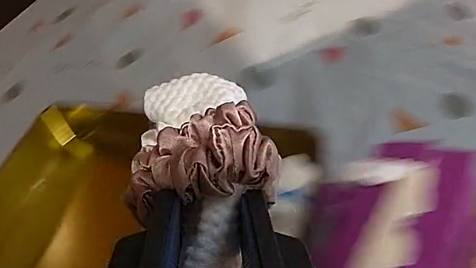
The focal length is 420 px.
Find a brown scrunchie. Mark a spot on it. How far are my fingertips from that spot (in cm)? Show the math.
Where the fingertips would meet: at (212, 205), depth ≈ 12.9 cm
Brown scrunchie: at (220, 150), depth ≈ 11.7 cm
Ahead = object depth - fingertip depth = 11.7 - 12.9 = -1.2 cm
Right of the fingertips ≈ 0.2 cm
Down from the fingertips ≈ -2.0 cm
Straight-line distance = √(ahead² + right² + down²) = √((-1.2)² + 0.2² + (-2.0)²) = 2.3 cm
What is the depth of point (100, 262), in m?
0.32
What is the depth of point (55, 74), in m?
0.53
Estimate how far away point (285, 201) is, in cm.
26.5
